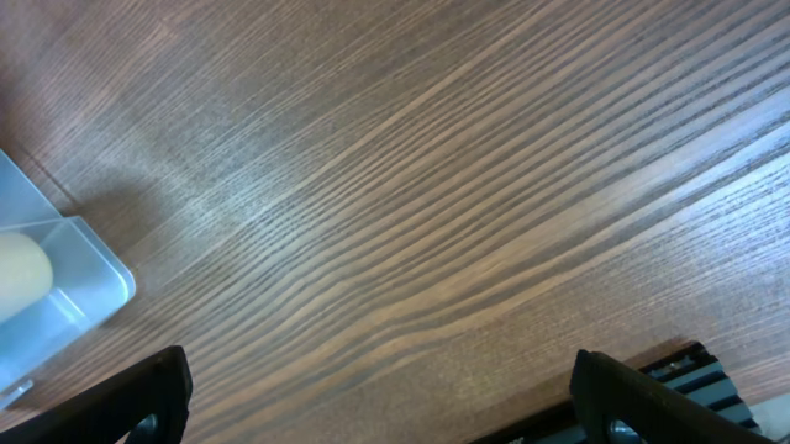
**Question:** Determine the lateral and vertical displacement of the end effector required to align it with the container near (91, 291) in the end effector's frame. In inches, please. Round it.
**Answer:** Move 9 in left and 4 in down.

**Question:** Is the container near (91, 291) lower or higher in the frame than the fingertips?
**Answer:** The container near (91, 291) is higher in the frame.

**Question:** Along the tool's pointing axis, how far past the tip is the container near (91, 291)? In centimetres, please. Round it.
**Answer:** Still 19 cm.

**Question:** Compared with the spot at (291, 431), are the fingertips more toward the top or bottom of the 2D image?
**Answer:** The fingertips are nearer the top of the 2D image than the spot at (291, 431).

